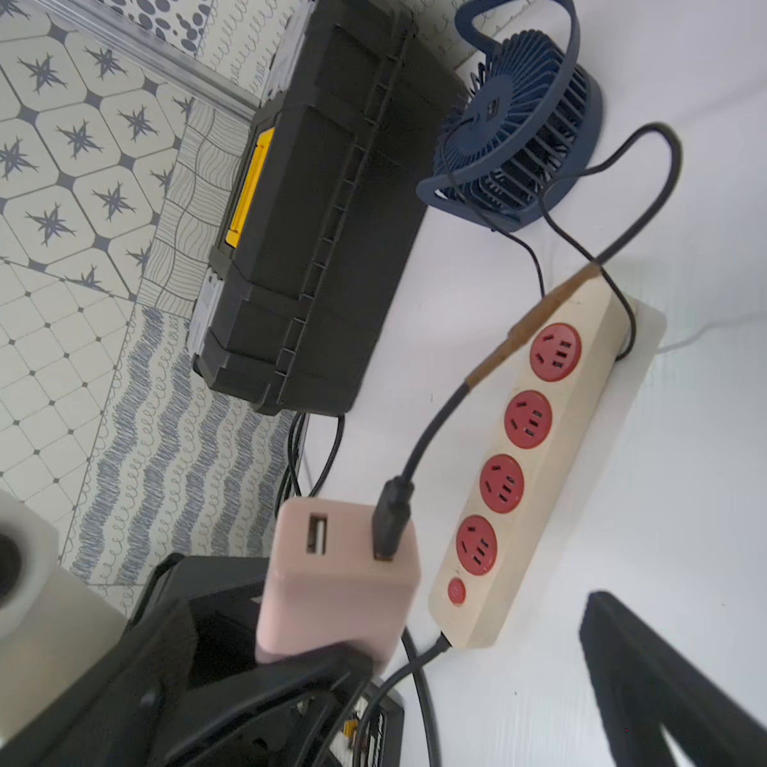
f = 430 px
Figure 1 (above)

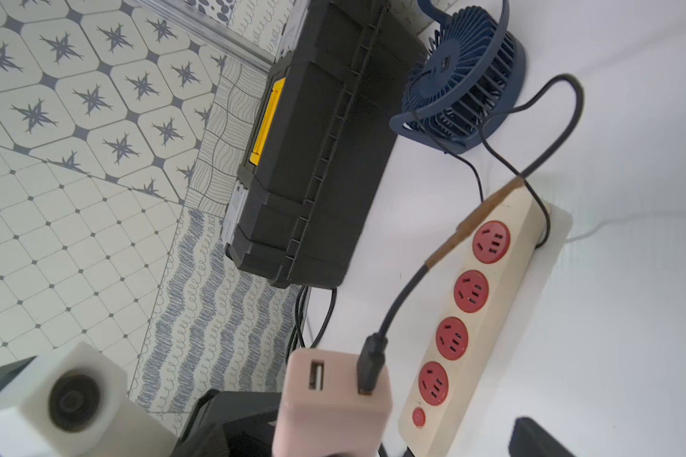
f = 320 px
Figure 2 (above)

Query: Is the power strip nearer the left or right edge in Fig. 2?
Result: right
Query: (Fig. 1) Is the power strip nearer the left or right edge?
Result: right
